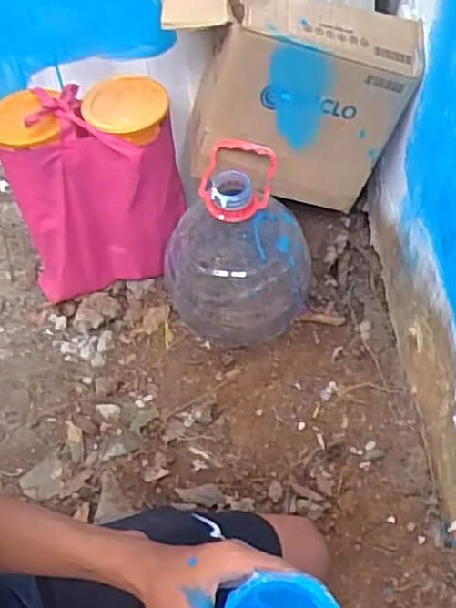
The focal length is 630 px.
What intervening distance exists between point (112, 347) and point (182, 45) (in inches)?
20.41

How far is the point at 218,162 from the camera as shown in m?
0.983

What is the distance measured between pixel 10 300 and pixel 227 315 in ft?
1.457

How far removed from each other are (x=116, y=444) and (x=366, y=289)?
0.529m

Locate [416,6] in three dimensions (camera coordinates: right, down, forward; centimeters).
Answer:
(27.7, -43.6, 94.4)

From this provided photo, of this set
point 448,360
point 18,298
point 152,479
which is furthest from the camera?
point 18,298

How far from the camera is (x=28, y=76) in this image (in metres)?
1.068

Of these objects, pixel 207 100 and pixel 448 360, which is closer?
pixel 448 360

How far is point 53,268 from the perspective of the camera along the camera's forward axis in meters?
1.140

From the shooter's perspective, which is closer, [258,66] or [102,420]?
[258,66]

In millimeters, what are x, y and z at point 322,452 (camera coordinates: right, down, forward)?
(140, 220, 933)

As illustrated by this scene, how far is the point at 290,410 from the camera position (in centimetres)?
98.2

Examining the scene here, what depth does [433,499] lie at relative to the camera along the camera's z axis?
0.857m

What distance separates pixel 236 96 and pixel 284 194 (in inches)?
7.26

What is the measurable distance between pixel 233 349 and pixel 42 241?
1.235ft

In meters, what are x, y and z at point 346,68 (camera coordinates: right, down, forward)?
(0.164, -0.327, 0.891)

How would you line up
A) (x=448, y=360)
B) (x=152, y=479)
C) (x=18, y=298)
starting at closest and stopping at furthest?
(x=448, y=360), (x=152, y=479), (x=18, y=298)

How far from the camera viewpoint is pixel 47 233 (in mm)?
1077

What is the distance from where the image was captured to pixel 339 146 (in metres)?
0.977

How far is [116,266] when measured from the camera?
3.747 ft

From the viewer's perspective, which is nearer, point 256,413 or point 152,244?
point 256,413

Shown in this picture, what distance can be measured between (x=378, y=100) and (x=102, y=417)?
2.152 ft

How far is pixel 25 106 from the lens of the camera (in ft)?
3.163
